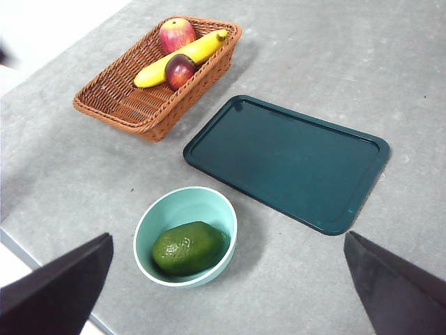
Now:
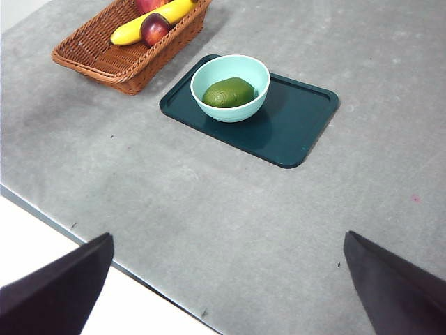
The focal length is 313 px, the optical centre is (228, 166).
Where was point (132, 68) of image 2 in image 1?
[154, 116]
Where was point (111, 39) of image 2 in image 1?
[134, 81]
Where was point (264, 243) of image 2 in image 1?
out of view
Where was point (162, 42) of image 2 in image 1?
[186, 86]
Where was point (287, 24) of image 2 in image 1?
[323, 58]
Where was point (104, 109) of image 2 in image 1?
[125, 158]
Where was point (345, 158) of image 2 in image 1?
[402, 225]
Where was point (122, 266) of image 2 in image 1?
out of view
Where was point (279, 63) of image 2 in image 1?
[316, 103]
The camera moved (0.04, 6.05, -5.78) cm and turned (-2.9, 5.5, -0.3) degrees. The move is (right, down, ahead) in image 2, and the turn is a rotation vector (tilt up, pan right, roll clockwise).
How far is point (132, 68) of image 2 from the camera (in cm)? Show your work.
Same point in image 1: (154, 116)
Lens distortion: small
Without the rotation = (154, 116) rotated by (2.9, -5.5, 0.3) degrees = (121, 97)
Parallax in y = 97 − 68 = 29 px
Pixels from centre = 97 − 166 = -69 px
Depth = (focal length × move down − pixels from centre × move ahead) / parallax = (313 × 6.05 − (-69) × (-5.78)) / 29 = (1893.65 − 398.82) / 29 = 1494.83 / 29 = 51.5 cm
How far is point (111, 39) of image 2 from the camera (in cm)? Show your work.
Same point in image 1: (134, 81)
Lens distortion: small
Without the rotation = (134, 81) rotated by (2.9, -5.5, 0.3) degrees = (99, 60)
Parallax in y = 60 − 39 = 21 px
Pixels from centre = 60 − 166 = -106 px
Depth = (focal length × move down − pixels from centre × move ahead) / parallax = (313 × 6.05 − (-106) × (-5.78)) / 21 = (1893.65 − 612.68) / 21 = 1280.97 / 21 = 61.0 cm
